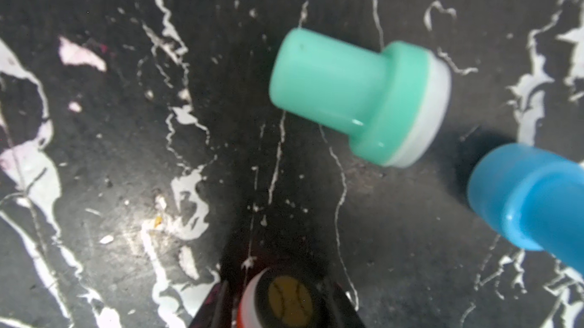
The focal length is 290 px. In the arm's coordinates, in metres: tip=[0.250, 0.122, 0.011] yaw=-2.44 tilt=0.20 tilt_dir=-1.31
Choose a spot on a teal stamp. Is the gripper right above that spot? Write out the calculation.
Teal stamp: pixel (355, 94)
Where the gripper would land: (281, 295)
Offset right in the image ≈ 0.014 m
Offset up in the image ≈ 0.066 m
Image right, in the arm's axes = (cos(yaw), sin(yaw)) = (cos(-2.44), sin(-2.44)) = (-0.764, -0.645)
Image up, in the arm's axes = (-sin(yaw), cos(yaw)) = (0.645, -0.764)
Move = offset right * image right + offset up * image up = 0.014 * (-0.764, -0.645) + 0.066 * (0.645, -0.764) = (0.032, -0.059) m
Target = tip + move = (0.250, 0.122) + (0.032, -0.059) = (0.282, 0.063) m
Distance to move = sqrt(0.032^2 + (-0.059)^2) = 0.067 m
Lined up (within 0.02 m)? 0.067 >= 0.02, so no
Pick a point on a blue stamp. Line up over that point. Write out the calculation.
Blue stamp: pixel (581, 227)
Where the gripper would land: (281, 295)
Offset right in the image ≈ 0.066 m
Offset up in the image ≈ 0.038 m
Image right, in the arm's axes = (cos(yaw), sin(yaw)) = (cos(-2.44), sin(-2.44)) = (-0.764, -0.645)
Image up, in the arm's axes = (-sin(yaw), cos(yaw)) = (0.645, -0.764)
Move = offset right * image right + offset up * image up = 0.066 * (-0.764, -0.645) + 0.038 * (0.645, -0.764) = (-0.026, -0.072) m
Target = tip + move = (0.250, 0.122) + (-0.026, -0.072) = (0.224, 0.050) m
Distance to move = sqrt((-0.026)^2 + (-0.072)^2) = 0.077 m
Lined up before moving (within 0.02 m)? 0.077 >= 0.02, so no
